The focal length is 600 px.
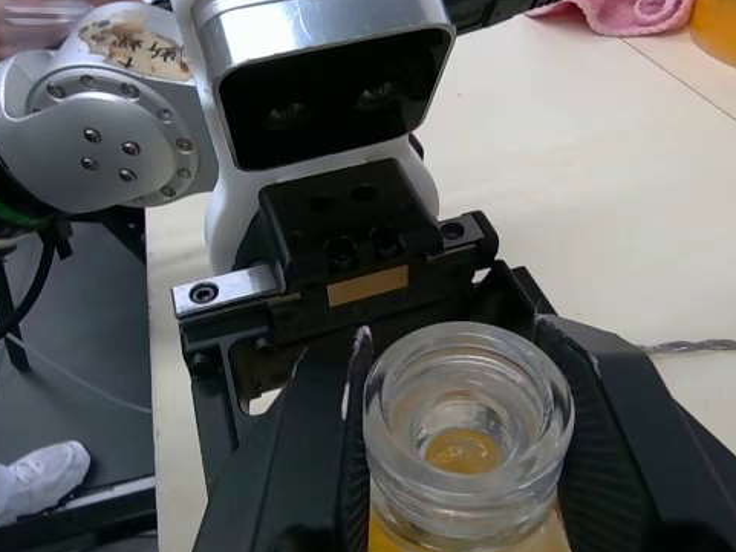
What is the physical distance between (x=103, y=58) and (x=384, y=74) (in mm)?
126

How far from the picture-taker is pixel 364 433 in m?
0.08

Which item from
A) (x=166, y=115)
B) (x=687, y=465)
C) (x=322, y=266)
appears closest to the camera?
(x=687, y=465)

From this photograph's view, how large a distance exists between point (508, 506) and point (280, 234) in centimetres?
7.4

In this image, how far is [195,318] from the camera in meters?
0.12

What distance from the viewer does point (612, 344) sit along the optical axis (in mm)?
79

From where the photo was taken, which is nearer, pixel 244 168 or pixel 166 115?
pixel 244 168

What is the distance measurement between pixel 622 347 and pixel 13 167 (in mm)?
202

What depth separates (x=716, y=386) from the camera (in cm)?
25.2

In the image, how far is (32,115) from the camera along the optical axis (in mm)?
193

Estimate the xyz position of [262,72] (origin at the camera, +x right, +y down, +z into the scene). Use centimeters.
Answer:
(-1.6, -3.1, 9.3)

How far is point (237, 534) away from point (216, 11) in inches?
2.89

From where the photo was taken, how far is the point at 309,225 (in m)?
0.13

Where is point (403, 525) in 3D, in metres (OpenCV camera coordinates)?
(0.005, 0.034, 0.081)

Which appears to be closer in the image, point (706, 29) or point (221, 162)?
point (221, 162)

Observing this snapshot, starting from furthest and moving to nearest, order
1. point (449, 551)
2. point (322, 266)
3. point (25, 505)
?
point (25, 505) > point (322, 266) > point (449, 551)

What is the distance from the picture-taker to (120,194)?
21.9 cm

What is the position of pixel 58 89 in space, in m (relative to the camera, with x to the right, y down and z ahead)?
(-0.097, -0.059, 0.195)

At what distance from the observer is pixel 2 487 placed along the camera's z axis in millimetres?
982

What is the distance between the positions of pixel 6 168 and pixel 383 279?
15.2 centimetres

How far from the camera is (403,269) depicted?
129mm

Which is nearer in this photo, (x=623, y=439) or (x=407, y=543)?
(x=623, y=439)
